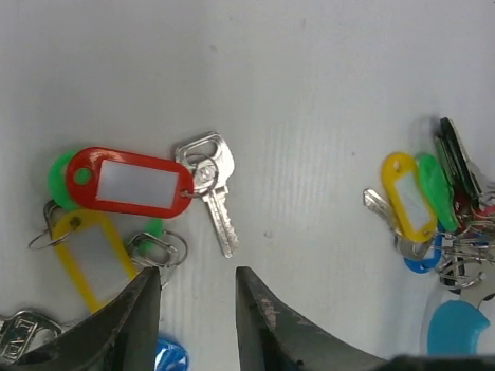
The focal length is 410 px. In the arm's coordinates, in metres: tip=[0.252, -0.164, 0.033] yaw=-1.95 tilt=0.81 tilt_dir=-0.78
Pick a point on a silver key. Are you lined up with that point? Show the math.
Silver key: at (8, 336)
Going straight down, the gripper lands at: (175, 262)
Gap right in the picture ≈ -0.063 m
Gap up in the picture ≈ -0.022 m
Picture right, in the arm's axes = (cos(yaw), sin(yaw)) = (cos(-1.95), sin(-1.95)) = (-0.370, -0.929)
Picture up, in the arm's axes = (-sin(yaw), cos(yaw)) = (0.929, -0.370)
Move = gap right * picture right + gap up * picture up = -0.063 * (-0.370, -0.929) + (-0.022) * (0.929, -0.370) = (0.003, 0.067) m
New position = tip + move = (0.252, -0.164) + (0.003, 0.067) = (0.255, -0.097) m
Length of the move = sqrt(0.003^2 + 0.067^2) = 0.067 m
Lined up (within 0.02 m)? 0.067 >= 0.02, so no
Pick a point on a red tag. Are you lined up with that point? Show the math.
Red tag: at (107, 180)
Going straight down, the gripper lands at: (175, 262)
Gap right in the picture ≈ -0.028 m
Gap up in the picture ≈ 0.034 m
Picture right, in the arm's axes = (cos(yaw), sin(yaw)) = (cos(-1.95), sin(-1.95)) = (-0.370, -0.929)
Picture up, in the arm's axes = (-sin(yaw), cos(yaw)) = (0.929, -0.370)
Move = gap right * picture right + gap up * picture up = -0.028 * (-0.370, -0.929) + 0.034 * (0.929, -0.370) = (0.042, 0.013) m
New position = tip + move = (0.252, -0.164) + (0.042, 0.013) = (0.294, -0.151) m
Length of the move = sqrt(0.042^2 + 0.013^2) = 0.044 m
Lined up (within 0.02 m)? 0.044 >= 0.02, so no
